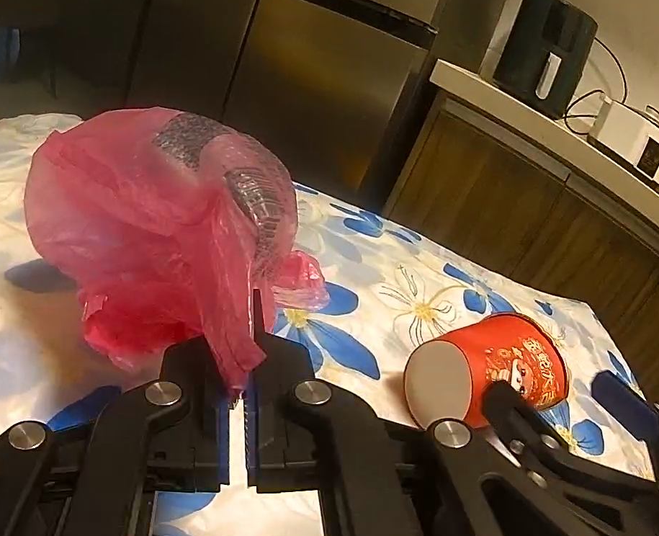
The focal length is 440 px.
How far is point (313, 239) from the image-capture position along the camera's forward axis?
1.129 ft

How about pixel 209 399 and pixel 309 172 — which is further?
pixel 309 172

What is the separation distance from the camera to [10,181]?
23.8 cm

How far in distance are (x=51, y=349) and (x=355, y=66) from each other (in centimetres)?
73.4

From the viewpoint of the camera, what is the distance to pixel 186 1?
0.856 m

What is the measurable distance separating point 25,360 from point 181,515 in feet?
0.291

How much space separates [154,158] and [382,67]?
28.08 inches

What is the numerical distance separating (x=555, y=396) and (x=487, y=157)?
2.257 feet

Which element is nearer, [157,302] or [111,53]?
[157,302]

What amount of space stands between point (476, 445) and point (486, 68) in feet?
4.582

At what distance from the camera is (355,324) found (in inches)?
11.16

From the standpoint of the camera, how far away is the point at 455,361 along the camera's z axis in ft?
0.710

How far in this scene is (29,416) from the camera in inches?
5.27

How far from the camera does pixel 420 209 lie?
0.933 m

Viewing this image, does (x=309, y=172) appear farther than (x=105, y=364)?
Yes

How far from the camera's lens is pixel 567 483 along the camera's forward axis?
0.125 m

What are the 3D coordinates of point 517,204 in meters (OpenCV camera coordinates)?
(0.382, -0.111, 0.835)

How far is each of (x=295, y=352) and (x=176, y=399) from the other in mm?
31

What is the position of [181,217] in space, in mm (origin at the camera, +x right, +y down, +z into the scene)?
(-37, -13, 108)

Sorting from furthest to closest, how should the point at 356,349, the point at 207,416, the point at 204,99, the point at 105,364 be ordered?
the point at 204,99 → the point at 356,349 → the point at 105,364 → the point at 207,416

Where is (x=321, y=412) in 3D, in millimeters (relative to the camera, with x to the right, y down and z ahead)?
(-1, 26, 79)

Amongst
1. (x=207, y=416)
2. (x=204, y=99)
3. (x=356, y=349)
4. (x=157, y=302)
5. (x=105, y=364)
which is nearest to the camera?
(x=207, y=416)

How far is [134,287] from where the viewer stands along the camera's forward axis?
0.120 metres
